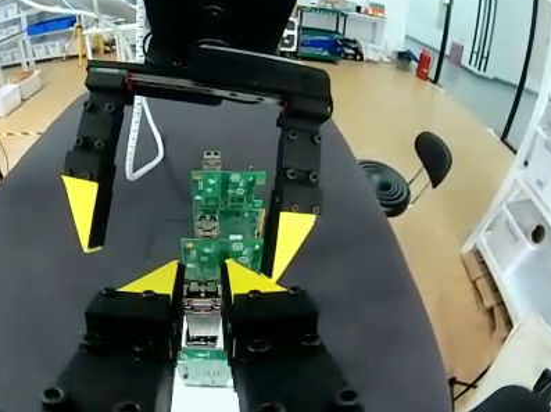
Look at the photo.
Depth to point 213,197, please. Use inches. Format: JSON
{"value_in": 10.2}
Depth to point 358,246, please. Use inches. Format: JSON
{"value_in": 15.4}
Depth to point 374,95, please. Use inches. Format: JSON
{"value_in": 114.4}
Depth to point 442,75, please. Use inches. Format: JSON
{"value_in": 147.0}
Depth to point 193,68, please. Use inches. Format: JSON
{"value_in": 5.1}
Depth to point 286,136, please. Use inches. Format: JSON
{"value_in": 5.8}
